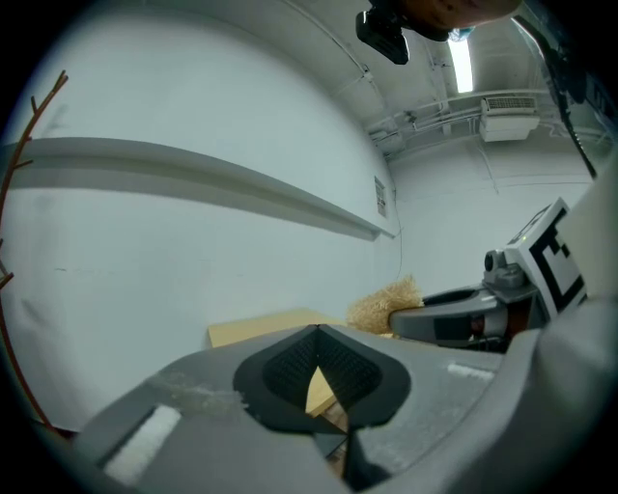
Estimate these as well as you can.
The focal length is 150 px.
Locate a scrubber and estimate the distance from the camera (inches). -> 384,304, 5.4 in
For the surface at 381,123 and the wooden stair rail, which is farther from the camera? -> I can't tell, because I don't see any wooden stair rail.
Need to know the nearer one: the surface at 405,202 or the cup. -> The camera can't see the cup from here.
